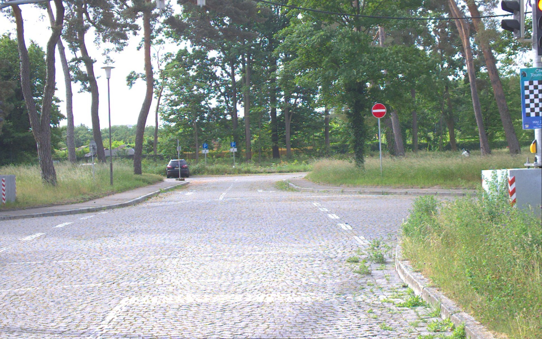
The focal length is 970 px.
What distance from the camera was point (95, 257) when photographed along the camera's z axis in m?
14.9

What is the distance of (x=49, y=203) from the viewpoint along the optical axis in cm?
3155

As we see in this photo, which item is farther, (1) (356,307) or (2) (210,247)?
(2) (210,247)

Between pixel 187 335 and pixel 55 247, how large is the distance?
9.39 meters

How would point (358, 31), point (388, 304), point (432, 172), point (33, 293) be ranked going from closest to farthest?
point (388, 304), point (33, 293), point (432, 172), point (358, 31)

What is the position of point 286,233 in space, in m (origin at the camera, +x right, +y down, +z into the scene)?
(0.33, 1.26, 18.19)

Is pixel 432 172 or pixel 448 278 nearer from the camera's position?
pixel 448 278

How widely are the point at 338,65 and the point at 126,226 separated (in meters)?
23.5

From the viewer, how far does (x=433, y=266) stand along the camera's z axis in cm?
1041

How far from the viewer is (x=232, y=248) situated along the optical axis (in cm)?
1559

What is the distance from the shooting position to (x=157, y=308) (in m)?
9.59

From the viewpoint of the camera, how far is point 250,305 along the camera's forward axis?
982 cm

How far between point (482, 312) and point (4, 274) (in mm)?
7546

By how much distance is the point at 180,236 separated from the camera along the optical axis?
1830 centimetres

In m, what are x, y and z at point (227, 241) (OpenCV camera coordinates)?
(-0.72, 1.30, 16.66)

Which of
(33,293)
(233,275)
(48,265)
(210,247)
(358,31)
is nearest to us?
(33,293)

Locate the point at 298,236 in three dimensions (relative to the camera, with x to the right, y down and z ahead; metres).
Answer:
(0.53, 1.26, 17.40)

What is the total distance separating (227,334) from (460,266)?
3329mm

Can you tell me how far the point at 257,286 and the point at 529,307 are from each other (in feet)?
13.2

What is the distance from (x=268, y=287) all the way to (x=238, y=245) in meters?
5.01

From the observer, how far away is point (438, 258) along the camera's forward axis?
10941 millimetres

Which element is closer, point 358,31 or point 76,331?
point 76,331

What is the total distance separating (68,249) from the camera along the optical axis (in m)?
16.4
